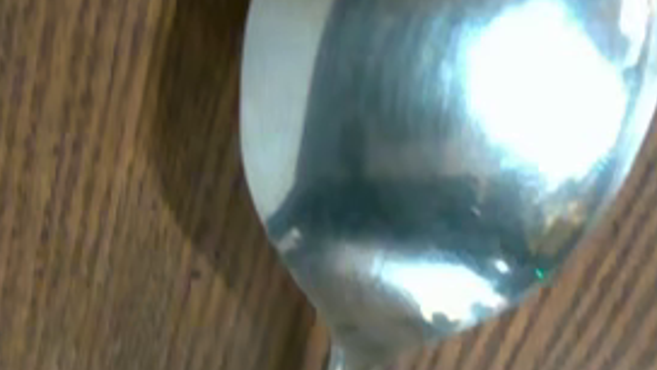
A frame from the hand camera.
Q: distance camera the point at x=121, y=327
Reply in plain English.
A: The z-distance from the camera to the point at x=121, y=327 is 99 millimetres.
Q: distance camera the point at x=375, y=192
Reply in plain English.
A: The z-distance from the camera to the point at x=375, y=192 is 82 millimetres.
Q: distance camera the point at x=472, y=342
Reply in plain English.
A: The z-distance from the camera to the point at x=472, y=342 is 101 millimetres.
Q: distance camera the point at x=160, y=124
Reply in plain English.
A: The z-distance from the camera to the point at x=160, y=124 is 90 millimetres.
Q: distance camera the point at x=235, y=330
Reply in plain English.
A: The z-distance from the camera to the point at x=235, y=330 is 100 millimetres.
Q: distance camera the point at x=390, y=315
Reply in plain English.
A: The z-distance from the camera to the point at x=390, y=315 is 86 millimetres.
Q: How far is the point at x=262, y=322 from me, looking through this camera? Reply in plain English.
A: The z-distance from the camera to the point at x=262, y=322 is 99 millimetres.
